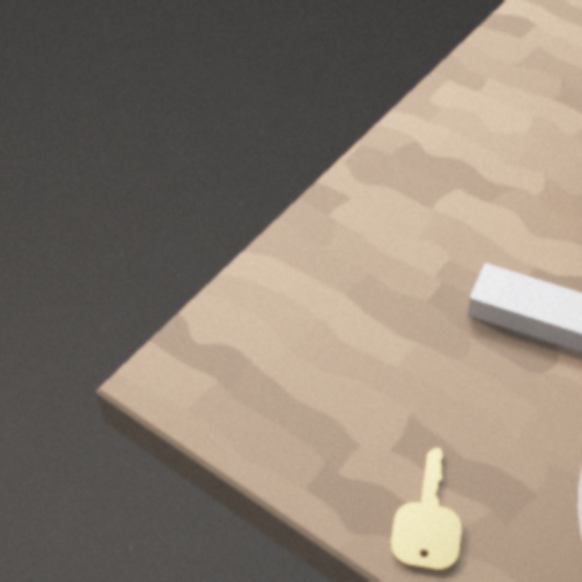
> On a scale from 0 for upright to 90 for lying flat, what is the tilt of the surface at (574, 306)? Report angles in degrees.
approximately 90 deg
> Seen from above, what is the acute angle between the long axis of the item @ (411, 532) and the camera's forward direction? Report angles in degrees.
approximately 14 deg
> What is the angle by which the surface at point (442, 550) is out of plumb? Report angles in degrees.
approximately 90 deg
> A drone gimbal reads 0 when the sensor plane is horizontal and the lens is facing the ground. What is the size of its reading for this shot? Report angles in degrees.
approximately 40 deg
